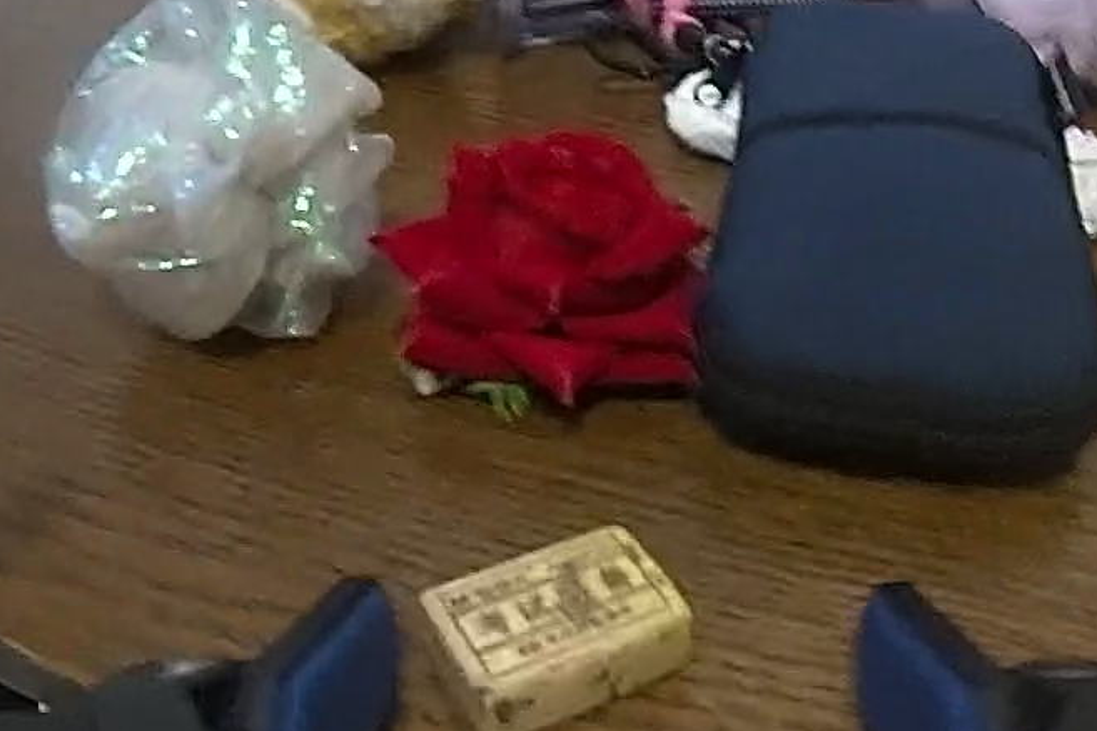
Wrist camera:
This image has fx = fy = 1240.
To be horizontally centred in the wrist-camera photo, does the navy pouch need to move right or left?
Left.

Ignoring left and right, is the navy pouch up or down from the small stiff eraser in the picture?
Up.

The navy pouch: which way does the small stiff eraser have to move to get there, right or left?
Right.

